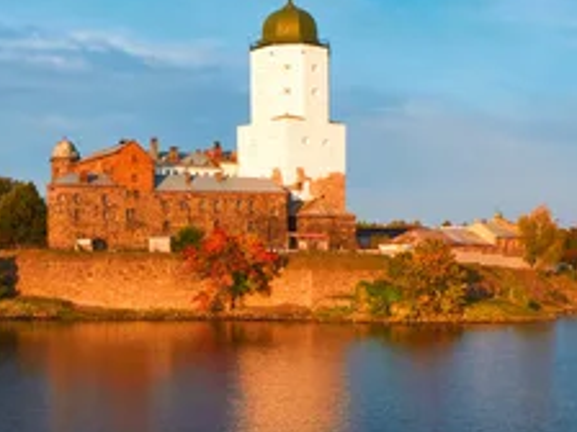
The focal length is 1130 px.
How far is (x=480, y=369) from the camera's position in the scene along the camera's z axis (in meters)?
49.8

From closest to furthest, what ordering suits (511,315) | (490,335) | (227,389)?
1. (227,389)
2. (490,335)
3. (511,315)

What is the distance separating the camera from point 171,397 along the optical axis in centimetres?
4147

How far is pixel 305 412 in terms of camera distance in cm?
3780

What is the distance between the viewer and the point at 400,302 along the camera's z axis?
76.1m

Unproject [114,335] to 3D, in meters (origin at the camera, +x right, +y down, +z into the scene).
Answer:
(-10.58, 7.31, 67.77)

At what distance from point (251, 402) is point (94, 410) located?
5.66m

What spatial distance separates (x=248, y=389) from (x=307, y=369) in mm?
6724

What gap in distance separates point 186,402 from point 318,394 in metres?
5.00

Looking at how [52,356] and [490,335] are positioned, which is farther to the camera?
[490,335]

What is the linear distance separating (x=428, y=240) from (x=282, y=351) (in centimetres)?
2605

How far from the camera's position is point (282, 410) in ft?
126

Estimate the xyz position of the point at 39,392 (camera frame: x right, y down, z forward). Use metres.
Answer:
(-9.65, 6.87, 42.94)

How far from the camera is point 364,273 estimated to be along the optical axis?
80.3 m

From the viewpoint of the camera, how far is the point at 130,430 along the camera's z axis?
34.6 m

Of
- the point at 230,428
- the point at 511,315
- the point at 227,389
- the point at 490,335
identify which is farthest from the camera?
the point at 511,315

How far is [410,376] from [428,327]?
25318 mm

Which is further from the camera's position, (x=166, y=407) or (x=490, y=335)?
(x=490, y=335)

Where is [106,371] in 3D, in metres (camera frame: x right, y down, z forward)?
(-8.05, 6.93, 49.26)

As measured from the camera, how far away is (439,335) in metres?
66.3

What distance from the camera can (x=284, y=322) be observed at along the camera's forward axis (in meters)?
76.2

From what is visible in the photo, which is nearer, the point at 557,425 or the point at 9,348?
the point at 557,425

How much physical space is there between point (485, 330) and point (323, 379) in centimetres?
2703
